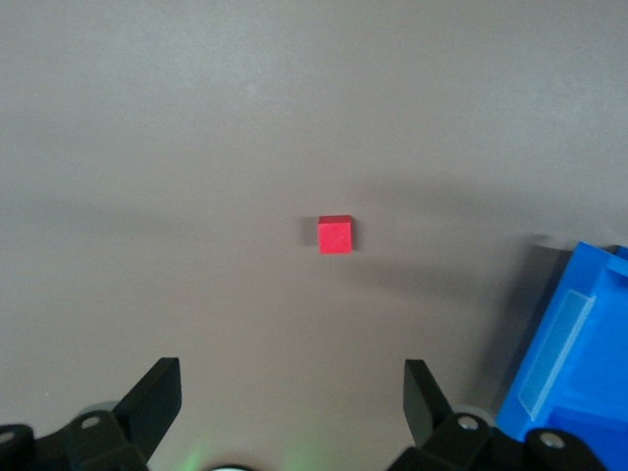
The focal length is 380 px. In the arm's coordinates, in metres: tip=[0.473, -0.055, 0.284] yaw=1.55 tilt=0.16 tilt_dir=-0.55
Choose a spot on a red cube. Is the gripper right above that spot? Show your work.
Red cube: pixel (335, 228)
Going straight down, the gripper lands at: (326, 244)
Offset right in the picture ≈ 0.011 m
Offset up in the picture ≈ 0.018 m
Picture right, in the arm's axes = (cos(yaw), sin(yaw)) = (cos(1.55), sin(1.55)) = (0.021, 1.000)
Picture up, in the arm's axes = (-sin(yaw), cos(yaw)) = (-1.000, 0.021)
Move = offset right × picture right + offset up × picture up = 0.011 × (0.021, 1.000) + 0.018 × (-1.000, 0.021) = (-0.018, 0.011) m
Target = tip + move = (0.473, -0.055) + (-0.018, 0.011) = (0.455, -0.044) m
Distance to move = √((-0.018)² + 0.011²) = 0.021 m
Lined up (within 0.02 m)? 0.021 ≥ 0.02, so no
